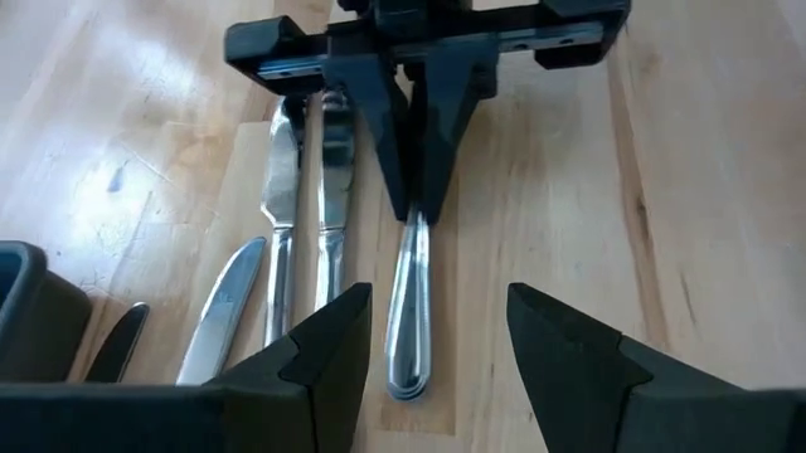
To face the shiny handle located at (407, 329) head-on, the hand should translate 1 cm left and 5 cm down.
In this image, the silver knife located at (210, 341) sits on the gripper's left.
The distance from the fingertips to the knife handle located at (281, 258) is 12 cm.
